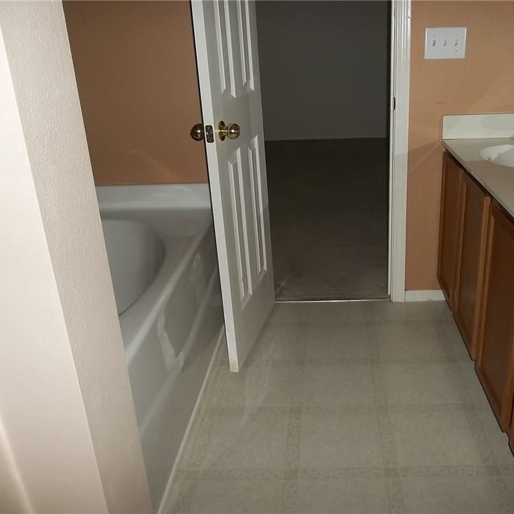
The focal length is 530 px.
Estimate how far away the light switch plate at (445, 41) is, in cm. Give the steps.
Edges: (424, 43), (466, 43)
True span ≈ 16.9 cm
Span in the image = 466 − 424 = 42 px
Depth = focal length × true span ÷ span in the image = 530 × 16.9 ÷ 42 = 213.3 cm
